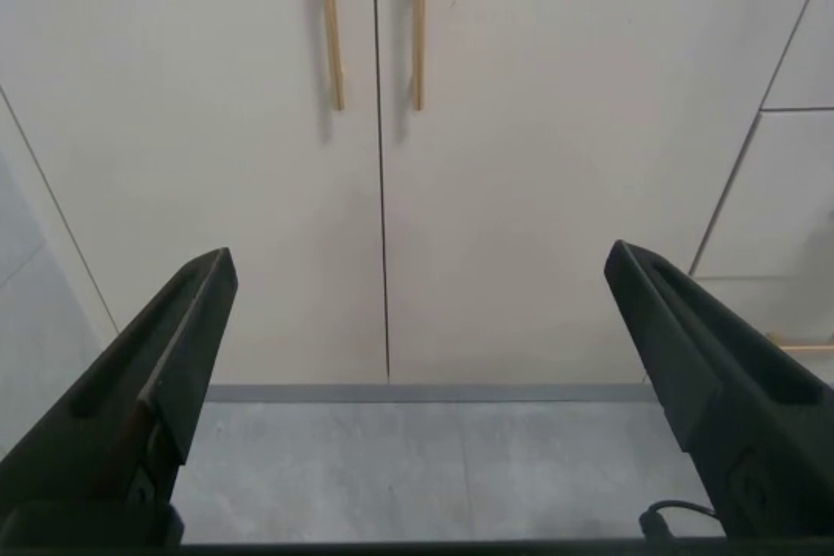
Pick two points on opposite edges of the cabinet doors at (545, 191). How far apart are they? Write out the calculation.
True size ≈ 39.0 cm
Opposite edges: (386, 191), (720, 191)
Size in the image = 720 − 386 = 334 px
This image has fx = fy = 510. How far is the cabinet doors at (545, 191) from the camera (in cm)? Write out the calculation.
Distance from the camera = focal length × true size ÷ size in the image = 510 × 39.0 ÷ 334 = 59.6 cm
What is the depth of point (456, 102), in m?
0.525
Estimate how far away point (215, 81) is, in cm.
51.6
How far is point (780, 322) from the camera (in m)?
0.710
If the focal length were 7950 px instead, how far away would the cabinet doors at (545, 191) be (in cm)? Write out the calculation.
Distance from the camera = focal length × true size ÷ size in the image = 7950 × 39.0 ÷ 334 = 928.3 cm
